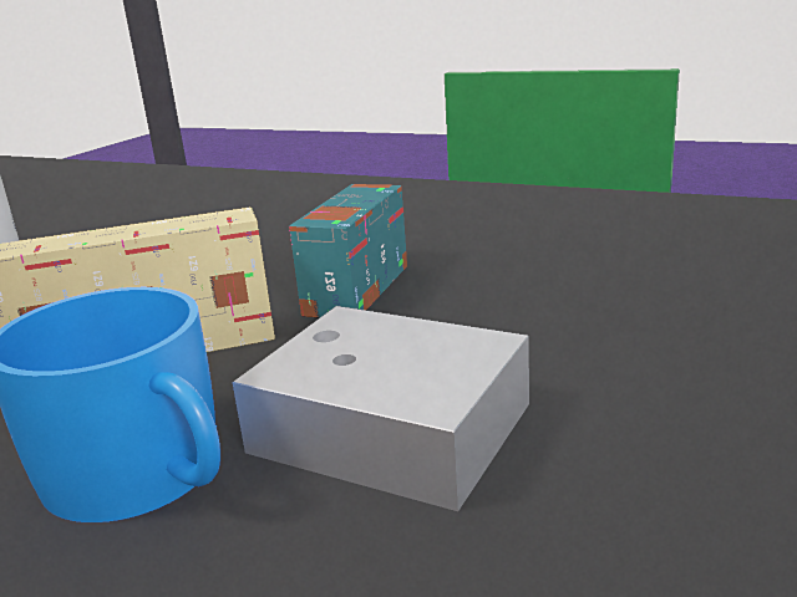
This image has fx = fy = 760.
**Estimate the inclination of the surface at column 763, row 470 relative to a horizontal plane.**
0 degrees

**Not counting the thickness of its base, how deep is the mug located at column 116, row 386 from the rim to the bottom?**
0.076 m

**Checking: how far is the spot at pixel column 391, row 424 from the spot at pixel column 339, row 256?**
0.206 m

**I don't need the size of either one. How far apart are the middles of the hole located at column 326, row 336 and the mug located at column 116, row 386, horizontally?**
0.116 m

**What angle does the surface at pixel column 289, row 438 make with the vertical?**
0 degrees

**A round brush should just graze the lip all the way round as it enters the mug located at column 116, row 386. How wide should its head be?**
0.090 m

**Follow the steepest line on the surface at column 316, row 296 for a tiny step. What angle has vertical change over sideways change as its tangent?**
90 degrees

